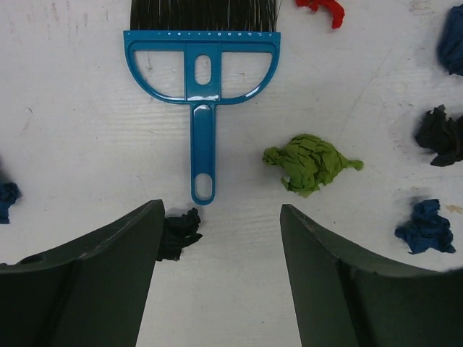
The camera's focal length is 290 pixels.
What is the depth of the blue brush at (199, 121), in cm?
20.8
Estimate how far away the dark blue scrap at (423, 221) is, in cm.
22.5
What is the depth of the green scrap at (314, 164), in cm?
21.2
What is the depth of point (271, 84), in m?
0.207
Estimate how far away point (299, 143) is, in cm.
20.5
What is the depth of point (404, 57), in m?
0.202
